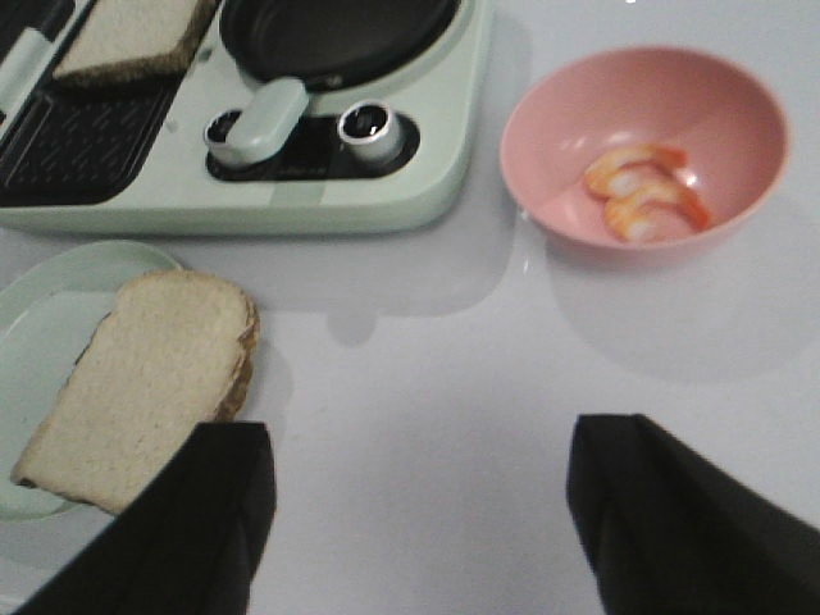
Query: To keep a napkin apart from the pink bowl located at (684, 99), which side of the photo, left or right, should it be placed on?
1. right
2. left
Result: 2.
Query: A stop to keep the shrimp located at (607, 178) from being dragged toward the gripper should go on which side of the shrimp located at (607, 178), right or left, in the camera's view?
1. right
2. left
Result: 2.
